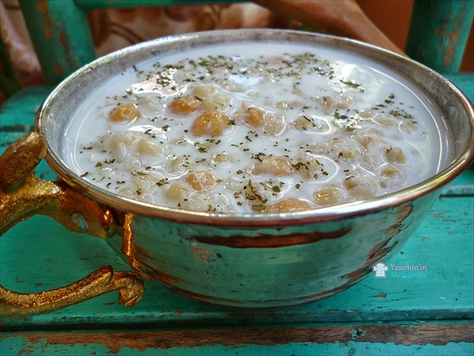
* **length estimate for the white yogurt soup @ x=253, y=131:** 12 centimeters
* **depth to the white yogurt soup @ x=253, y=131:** 21 centimeters
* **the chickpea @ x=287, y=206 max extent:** 1 centimeter
